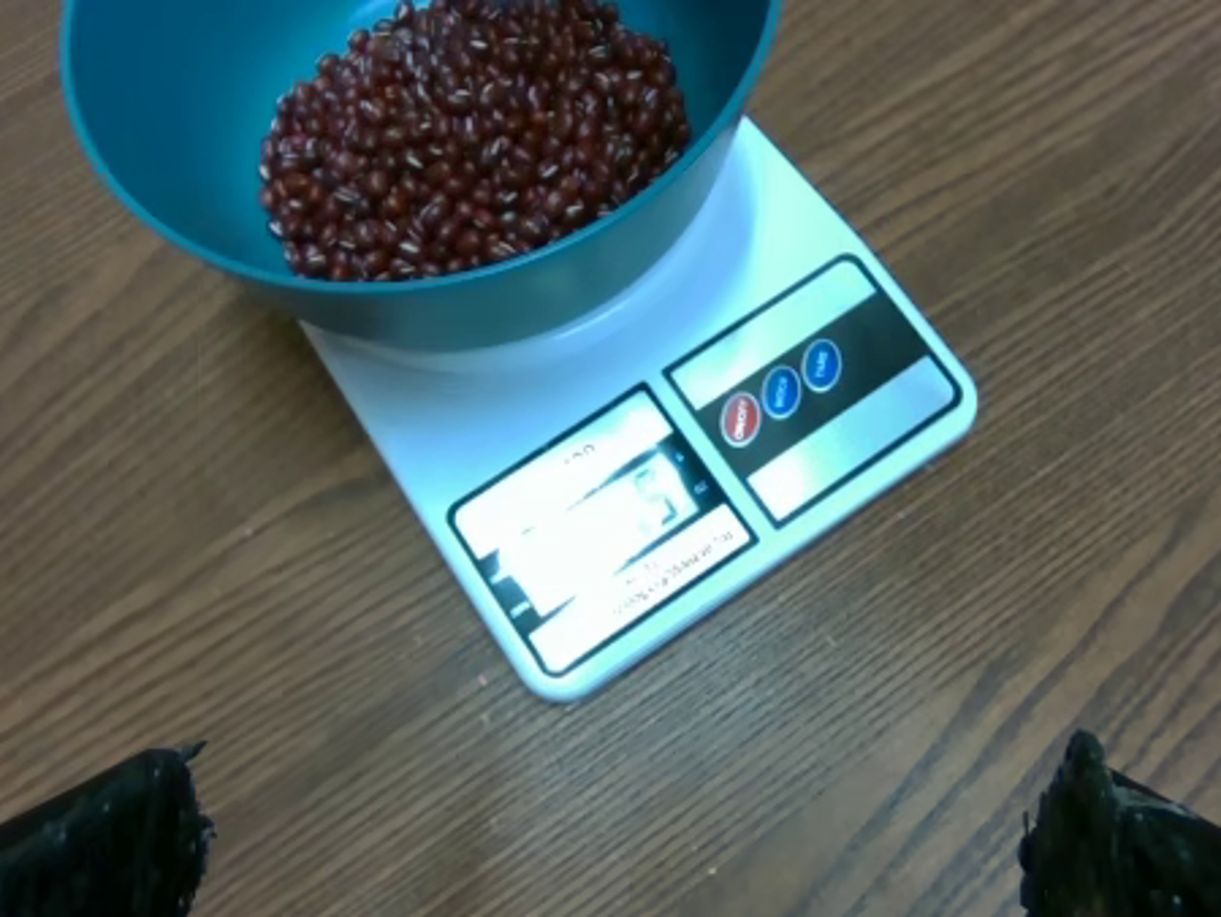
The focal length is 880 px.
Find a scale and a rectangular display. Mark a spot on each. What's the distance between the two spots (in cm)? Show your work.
Scale: pixel (633, 451), depth ≈ 24.9 cm
Rectangular display: pixel (603, 524), depth ≈ 24.4 cm
Difference in the image plane ≈ 2.2 cm
Depth difference = 24.9 - 24.4 = 0.5 cm
Total distance = √(difference in the image plane² + depth difference²) = √(2.2² + 0.5²) = 2.3 cm
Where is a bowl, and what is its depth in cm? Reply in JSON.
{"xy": [180, 66], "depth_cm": 23.4}
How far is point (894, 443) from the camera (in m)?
0.249
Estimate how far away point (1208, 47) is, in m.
0.303
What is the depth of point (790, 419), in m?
0.251
